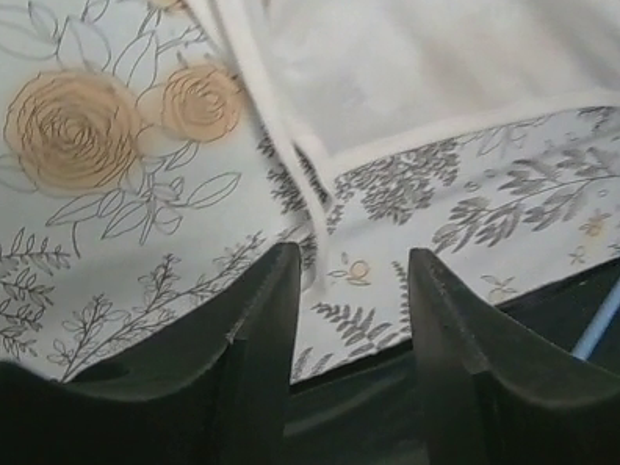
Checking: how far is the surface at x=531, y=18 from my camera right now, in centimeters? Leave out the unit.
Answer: 24.9
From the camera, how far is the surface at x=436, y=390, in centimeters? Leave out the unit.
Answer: 8.3
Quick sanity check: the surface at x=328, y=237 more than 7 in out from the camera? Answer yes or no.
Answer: yes
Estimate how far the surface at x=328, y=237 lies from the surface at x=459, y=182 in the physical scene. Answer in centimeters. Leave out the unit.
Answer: 6.3
